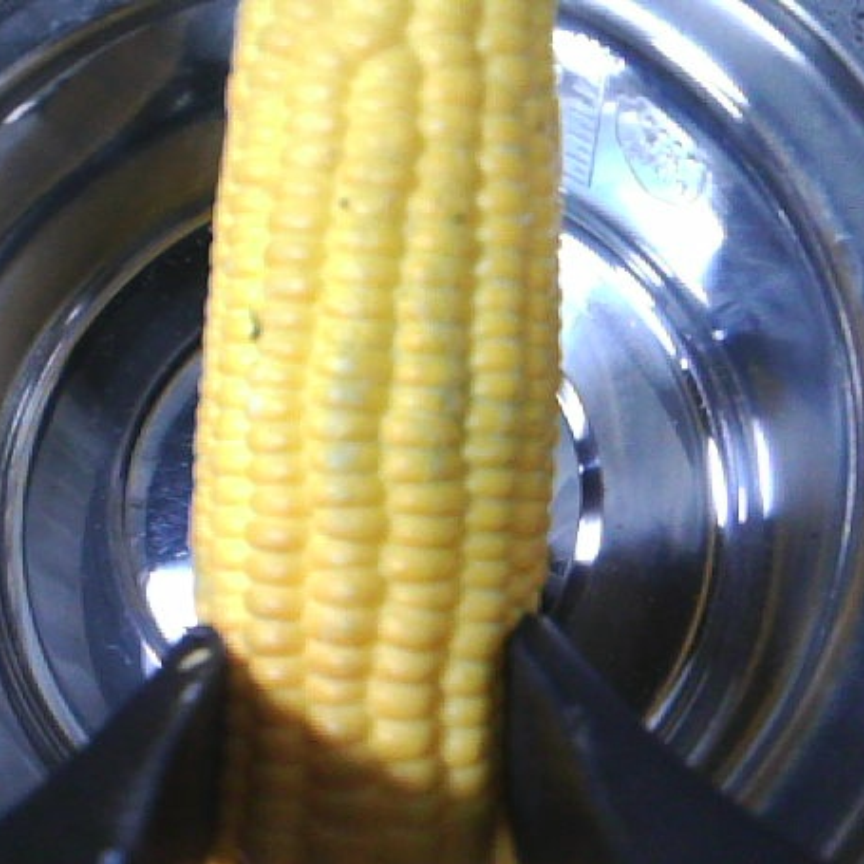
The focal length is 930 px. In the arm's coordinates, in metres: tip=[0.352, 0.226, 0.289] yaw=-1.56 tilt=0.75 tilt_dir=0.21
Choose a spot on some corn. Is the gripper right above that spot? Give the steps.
Corn: pixel (375, 432)
Going straight down, the gripper lands at: (360, 688)
Error right in the picture ≈ 0.007 m
Error up in the picture ≈ 0.025 m
Picture right, in the arm's axes = (cos(yaw), sin(yaw)) = (cos(-1.56), sin(-1.56)) = (0.011, -1.000)
Picture up, in the arm's axes = (-sin(yaw), cos(yaw)) = (1.000, 0.011)
Move = error right × picture right + error up × picture up = 0.007 × (0.011, -1.000) + 0.025 × (1.000, 0.011) = (0.025, -0.007) m
Goal = tip + move = (0.352, 0.226) + (0.025, -0.007) = (0.377, 0.219) m
Distance to move = √(0.025² + (-0.007)²) = 0.026 m
Lined up (within 0.02 m)? 0.026 ≥ 0.02, so no
